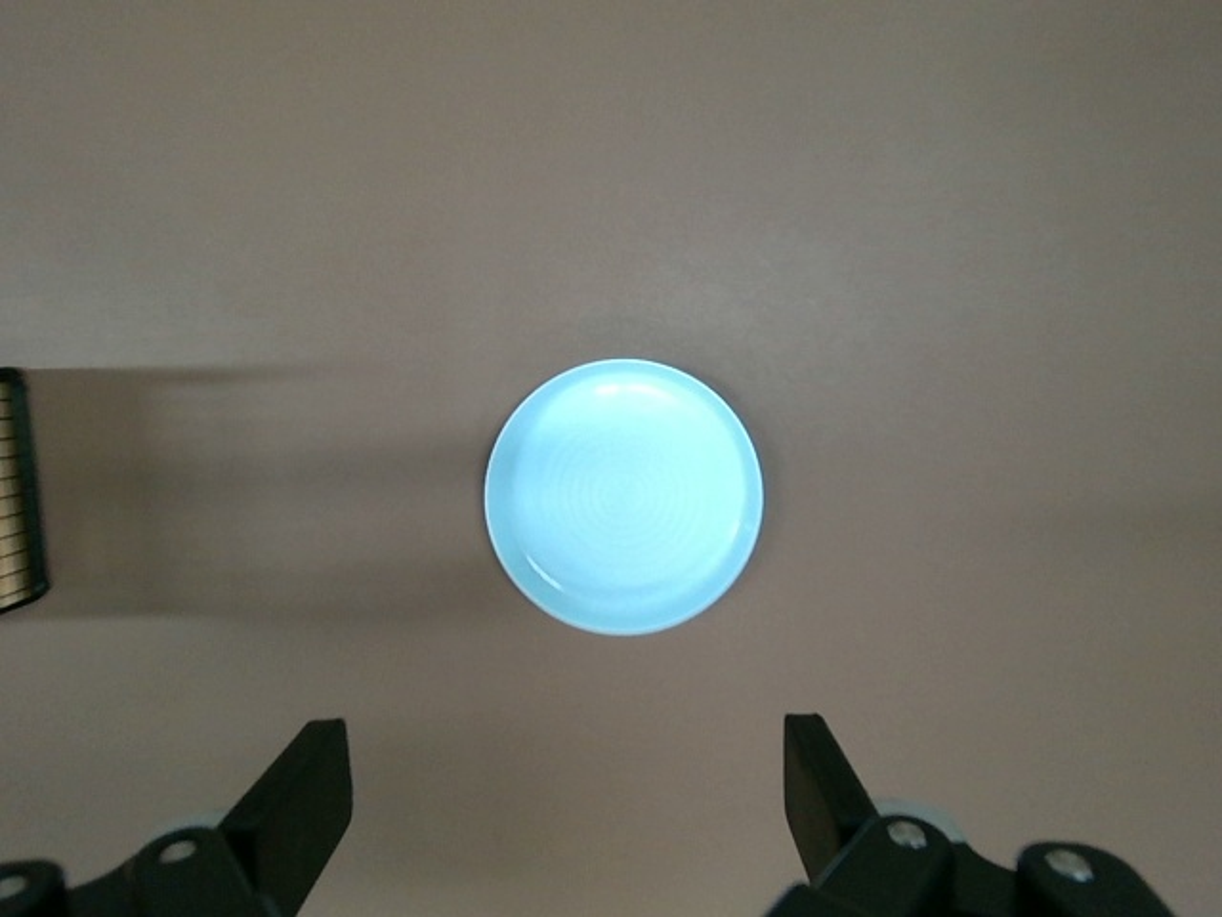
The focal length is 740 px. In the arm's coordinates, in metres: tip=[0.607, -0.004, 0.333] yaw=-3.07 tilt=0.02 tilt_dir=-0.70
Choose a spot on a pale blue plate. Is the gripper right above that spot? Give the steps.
Pale blue plate: pixel (625, 486)
Where the gripper would land: (601, 498)
Error right in the picture ≈ 0.017 m
Error up in the picture ≈ 0.008 m
Picture right, in the arm's axes = (cos(yaw), sin(yaw)) = (cos(-3.07), sin(-3.07)) = (-0.997, -0.072)
Picture up, in the arm's axes = (-sin(yaw), cos(yaw)) = (0.072, -0.997)
Move = error right · picture right + error up · picture up = 0.017 · (-0.997, -0.072) + 0.008 · (0.072, -0.997) = (-0.016, -0.009) m
New position = tip + move = (0.607, -0.004) + (-0.016, -0.009) = (0.591, -0.013) m
Length of the move = √((-0.016)² + (-0.009)²) = 0.018 m
Lined up (within 0.02 m)? 0.018 < 0.02, so yes
